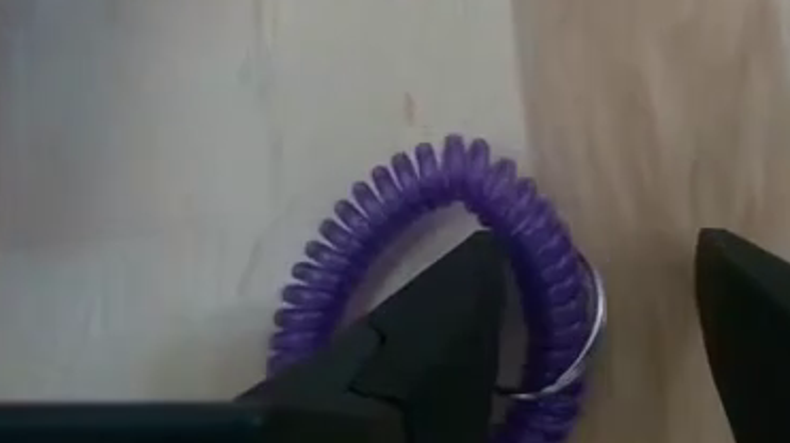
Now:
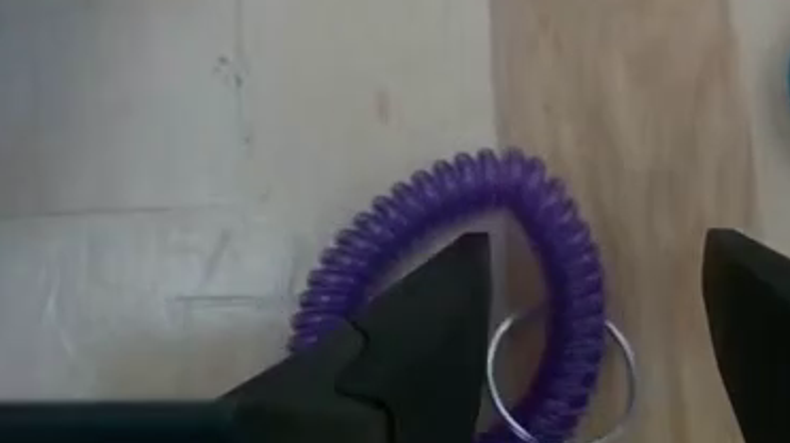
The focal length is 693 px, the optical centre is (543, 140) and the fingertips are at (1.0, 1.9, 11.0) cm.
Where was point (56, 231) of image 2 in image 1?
[95, 250]
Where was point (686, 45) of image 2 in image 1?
[723, 20]
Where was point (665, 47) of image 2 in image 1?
[700, 24]
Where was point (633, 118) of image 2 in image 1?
[670, 100]
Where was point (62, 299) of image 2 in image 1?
[105, 317]
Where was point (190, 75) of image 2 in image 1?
[215, 84]
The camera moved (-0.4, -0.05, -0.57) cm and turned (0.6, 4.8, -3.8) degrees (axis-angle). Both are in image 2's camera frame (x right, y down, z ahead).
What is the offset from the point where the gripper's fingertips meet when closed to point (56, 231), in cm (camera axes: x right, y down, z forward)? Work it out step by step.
Match in image 1: (95, 250)
Lens distortion: small
Without the rotation = (95, 250) rotated by (-0.6, -4.8, 3.8) degrees = (0, 231)
Disparity in x = 0 - 56 = -56 px
Pixels from centre = 0 - 543 = -543 px
Depth = (focal length · move right - pixels from centre · move ahead) / disparity = (693 · (-0.4) - (-543) · (-0.57)) / (-56) = (-277.2 - 309.51) / (-56) = -586.71 / (-56) = 10.5 cm
Right of the camera = (x - centre x) · depth / focal length = (56 - 543) · 10.5 / 693 = -7.4 cm
Down from the camera = (y - centre y) · depth / focal length = (231 - 140) · 10.5 / 693 = 1.4 cm
From the fingertips = (right, down, depth) - fingertips = (-7.4, 1.4, 10.5) - (1.0, 1.9, 11.0) = (-8.4, -0.5, -0.5) cm
Would the fingertips close on that exact spot? no
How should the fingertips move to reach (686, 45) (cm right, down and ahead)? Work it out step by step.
Match in image 1: (723, 20)
Lens distortion: small
Without the rotation = (723, 20) rotated by (-0.6, -4.8, 3.8) degrees = (669, 40)
Disparity in x = 669 - 686 = -17 px
Pixels from centre = 669 - 543 = 126 px
Depth = (focal length · move right - pixels from centre · move ahead) / disparity = (693 · (-0.4) - 126 · (-0.57)) / (-17) = (-277.2 - (-71.82)) / (-17) = -205.38 / (-17) = 12.1 cm
Right of the camera = (x - centre x) · depth / focal length = (686 - 543) · 12.1 / 693 = 2.5 cm
Down from the camera = (y - centre y) · depth / focal length = (45 - 140) · 12.1 / 693 = -1.7 cm
From the fingertips = (right, down, depth) - fingertips = (2.5, -1.7, 12.1) - (1.0, 1.9, 11.0) = (1.5, -3.6, 1.1) cm
Would the fingertips close on that exact spot? no
